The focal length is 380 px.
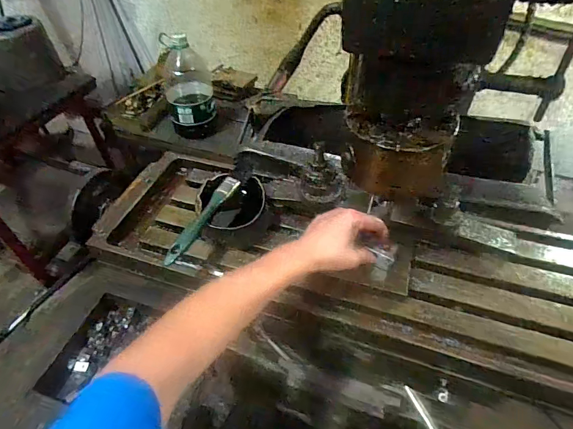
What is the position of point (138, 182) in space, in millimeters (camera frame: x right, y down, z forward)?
(-270, -58, 677)

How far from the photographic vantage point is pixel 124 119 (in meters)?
1.597

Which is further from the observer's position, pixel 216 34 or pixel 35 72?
pixel 216 34

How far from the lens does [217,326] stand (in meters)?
0.354

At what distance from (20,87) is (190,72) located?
658 millimetres

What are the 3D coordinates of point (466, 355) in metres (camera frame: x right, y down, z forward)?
(0.220, 0.173, 0.469)

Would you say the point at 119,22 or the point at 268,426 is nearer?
the point at 268,426

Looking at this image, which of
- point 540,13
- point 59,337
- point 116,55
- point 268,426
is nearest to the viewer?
point 268,426

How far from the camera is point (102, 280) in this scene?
5.900 ft

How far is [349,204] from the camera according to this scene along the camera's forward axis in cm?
56.6

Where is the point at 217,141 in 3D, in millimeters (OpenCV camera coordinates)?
(-273, -287, 1476)

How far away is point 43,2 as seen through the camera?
68.60 inches

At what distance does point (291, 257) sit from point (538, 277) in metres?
0.343

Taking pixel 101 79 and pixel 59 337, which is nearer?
pixel 59 337

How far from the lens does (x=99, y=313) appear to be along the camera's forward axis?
1520mm

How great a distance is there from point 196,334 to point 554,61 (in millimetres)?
1571

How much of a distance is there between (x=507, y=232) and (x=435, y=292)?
14.0 cm

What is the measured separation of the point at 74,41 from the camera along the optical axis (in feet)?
6.251

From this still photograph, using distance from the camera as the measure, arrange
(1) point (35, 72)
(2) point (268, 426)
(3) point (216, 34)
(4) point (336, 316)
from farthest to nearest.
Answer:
(3) point (216, 34) → (1) point (35, 72) → (2) point (268, 426) → (4) point (336, 316)

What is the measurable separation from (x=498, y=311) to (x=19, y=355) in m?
1.694

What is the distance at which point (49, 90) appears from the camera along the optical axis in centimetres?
146.4

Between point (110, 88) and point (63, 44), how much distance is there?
0.299 metres

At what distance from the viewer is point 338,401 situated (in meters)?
0.585
